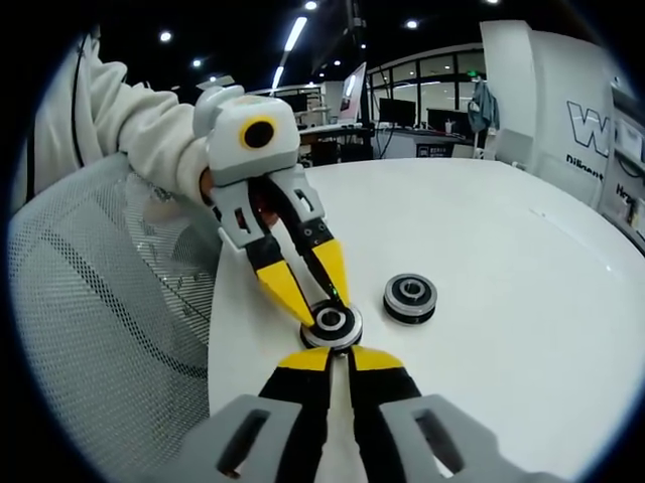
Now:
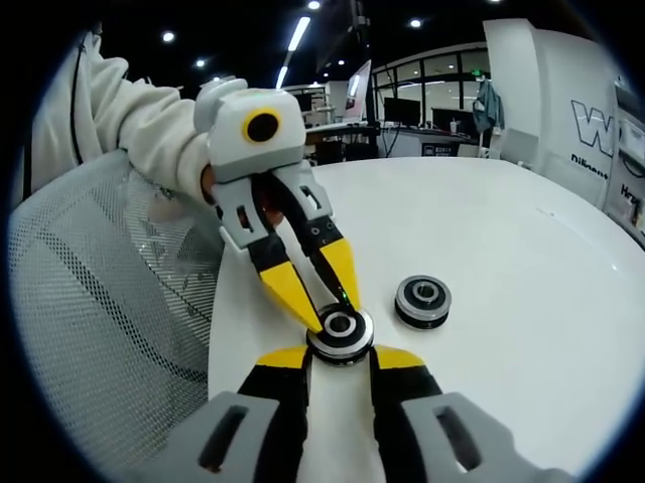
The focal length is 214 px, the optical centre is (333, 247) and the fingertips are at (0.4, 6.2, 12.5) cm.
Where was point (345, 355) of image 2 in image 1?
[336, 347]
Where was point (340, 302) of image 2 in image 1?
[331, 298]
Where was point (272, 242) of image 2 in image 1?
[268, 242]
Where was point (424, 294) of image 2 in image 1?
[411, 291]
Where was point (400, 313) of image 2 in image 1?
[388, 309]
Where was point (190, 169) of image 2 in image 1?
[189, 172]
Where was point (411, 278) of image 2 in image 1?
[399, 276]
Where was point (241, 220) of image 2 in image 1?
[238, 222]
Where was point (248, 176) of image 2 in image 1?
[245, 180]
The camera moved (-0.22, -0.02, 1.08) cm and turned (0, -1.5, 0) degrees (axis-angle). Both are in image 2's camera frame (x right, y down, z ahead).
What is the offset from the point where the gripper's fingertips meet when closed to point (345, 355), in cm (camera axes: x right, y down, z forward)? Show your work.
In image 1: (336, 347)
Lens distortion: small
With the camera's turn undone = (336, 347) rotated by (0, 1.5, 0) degrees = (342, 347)
Shift in y = 347 - 355 = -8 px, too small to triangulate
Estimated depth: about 11.2 cm
Right of the camera: about 0.7 cm
Down from the camera: about 6.3 cm
From the fingertips = (right, down, depth) - fingertips = (0.7, 6.3, 11.2) - (0.4, 6.2, 12.5) = (0.3, 0.1, -1.3) cm
Between the fingers? yes
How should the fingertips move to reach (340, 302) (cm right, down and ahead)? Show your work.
In image 1: (331, 298)
Lens distortion: small
With the camera's turn undone = (331, 298) rotated by (0, 1.5, 0) degrees = (337, 298)
Shift in y = 298 - 302 = -4 px, too small to triangulate
Estimated depth: about 14.1 cm
Right of the camera = (x - centre x) * depth / focal length = (340 - 333) * 14.1 / 214 = 0.5 cm
Down from the camera = (y - centre y) * depth / focal length = (302 - 247) * 14.1 / 214 = 3.6 cm
From the fingertips = (right, down, depth) - fingertips = (0.5, 3.6, 14.1) - (0.4, 6.2, 12.5) = (0.1, -2.6, 1.6) cm
Between the fingers? no
